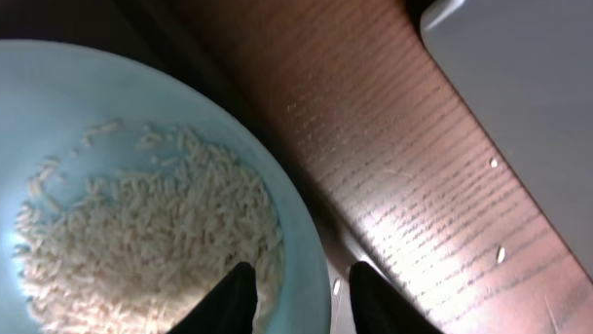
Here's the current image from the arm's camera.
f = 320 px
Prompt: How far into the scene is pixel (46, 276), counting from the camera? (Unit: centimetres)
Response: roughly 10.3 cm

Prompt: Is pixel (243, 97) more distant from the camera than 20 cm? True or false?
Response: false

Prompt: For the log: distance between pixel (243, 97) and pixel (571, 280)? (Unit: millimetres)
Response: roughly 153 mm

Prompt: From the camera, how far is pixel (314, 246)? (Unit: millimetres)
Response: roughly 101 mm

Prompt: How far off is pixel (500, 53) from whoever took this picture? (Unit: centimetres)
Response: roughly 8.3 cm

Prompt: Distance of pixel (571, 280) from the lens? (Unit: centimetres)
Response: roughly 13.0 cm

